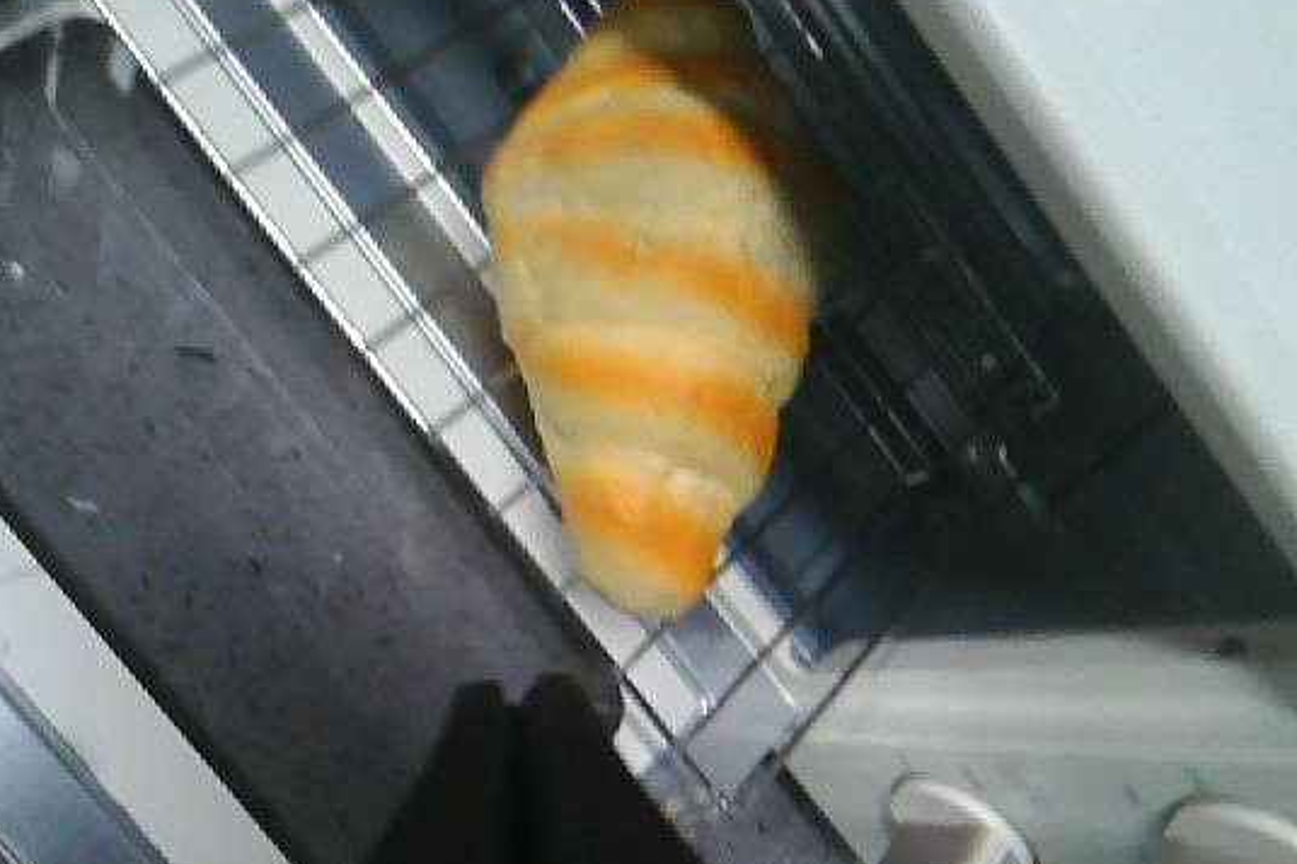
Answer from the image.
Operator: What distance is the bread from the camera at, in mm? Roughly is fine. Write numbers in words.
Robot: Two hundred thirty-nine millimetres.
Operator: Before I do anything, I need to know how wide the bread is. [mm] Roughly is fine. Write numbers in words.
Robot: Seventy-one millimetres.
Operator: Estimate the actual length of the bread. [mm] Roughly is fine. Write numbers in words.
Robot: One hundred eight millimetres.
